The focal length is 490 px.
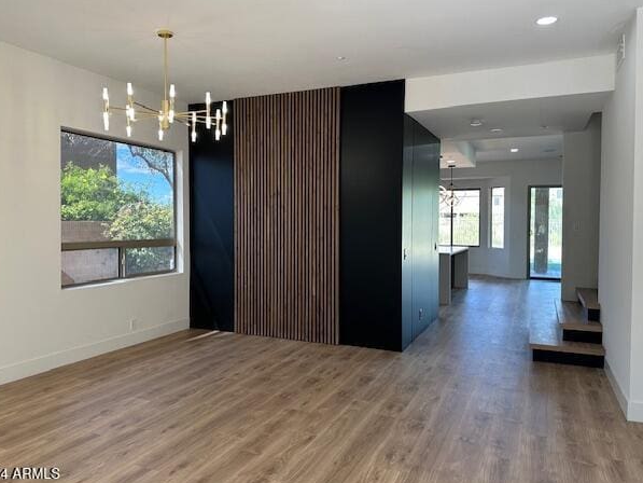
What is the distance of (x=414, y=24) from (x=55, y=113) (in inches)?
134

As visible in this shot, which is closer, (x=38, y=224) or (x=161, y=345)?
(x=38, y=224)

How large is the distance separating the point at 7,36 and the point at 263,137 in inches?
110

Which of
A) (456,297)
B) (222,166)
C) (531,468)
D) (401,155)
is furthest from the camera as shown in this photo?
(456,297)

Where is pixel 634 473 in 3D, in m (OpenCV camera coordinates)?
(1.79, 1.32, 2.84)

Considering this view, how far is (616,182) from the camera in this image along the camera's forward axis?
13.8ft

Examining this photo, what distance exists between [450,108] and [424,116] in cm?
43

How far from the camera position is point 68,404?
12.4 feet

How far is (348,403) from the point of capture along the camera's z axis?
3886 mm

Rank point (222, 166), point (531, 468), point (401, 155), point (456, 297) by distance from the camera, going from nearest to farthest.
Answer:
point (531, 468), point (401, 155), point (222, 166), point (456, 297)

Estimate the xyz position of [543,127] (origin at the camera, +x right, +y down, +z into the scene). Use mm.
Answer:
(2787, -1428, 6217)

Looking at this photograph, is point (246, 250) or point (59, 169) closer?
point (59, 169)

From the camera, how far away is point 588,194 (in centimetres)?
724

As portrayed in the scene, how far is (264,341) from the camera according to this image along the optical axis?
5.88m

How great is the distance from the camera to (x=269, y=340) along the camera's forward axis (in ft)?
19.4

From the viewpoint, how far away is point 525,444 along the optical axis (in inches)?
126

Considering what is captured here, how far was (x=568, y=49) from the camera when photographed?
434 cm

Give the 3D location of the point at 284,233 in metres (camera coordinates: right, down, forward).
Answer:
(-0.45, -0.10, 5.98)

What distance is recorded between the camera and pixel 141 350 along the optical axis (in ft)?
17.6

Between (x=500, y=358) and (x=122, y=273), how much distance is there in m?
4.27

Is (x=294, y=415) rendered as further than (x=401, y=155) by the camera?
No

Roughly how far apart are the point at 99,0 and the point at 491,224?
10985 mm

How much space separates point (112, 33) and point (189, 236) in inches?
119
